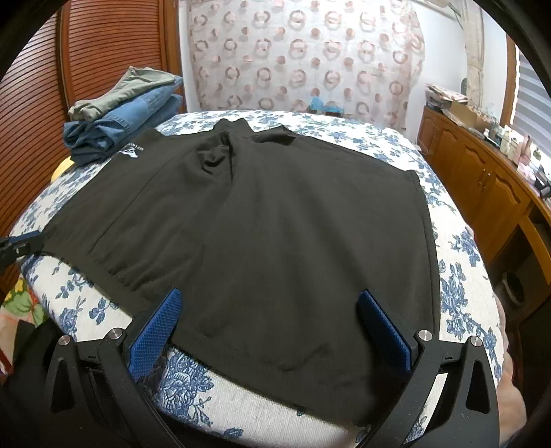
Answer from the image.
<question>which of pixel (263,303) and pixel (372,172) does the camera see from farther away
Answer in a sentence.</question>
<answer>In terms of distance to the camera, between pixel (263,303) and pixel (372,172) the larger belongs to pixel (372,172).</answer>
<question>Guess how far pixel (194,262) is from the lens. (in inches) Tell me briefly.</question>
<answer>The image puts pixel (194,262) at a depth of 5.0 inches.</answer>
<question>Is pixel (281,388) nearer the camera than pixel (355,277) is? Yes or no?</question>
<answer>yes</answer>
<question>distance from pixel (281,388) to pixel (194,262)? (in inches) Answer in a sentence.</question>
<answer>The actual distance between pixel (281,388) and pixel (194,262) is close to 3.5 inches.</answer>
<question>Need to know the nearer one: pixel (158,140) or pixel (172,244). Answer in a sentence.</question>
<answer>Between pixel (158,140) and pixel (172,244), the one more in the foreground is pixel (172,244).</answer>
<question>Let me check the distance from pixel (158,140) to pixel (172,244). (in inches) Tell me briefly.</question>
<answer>From pixel (158,140) to pixel (172,244) it is 9.6 inches.</answer>
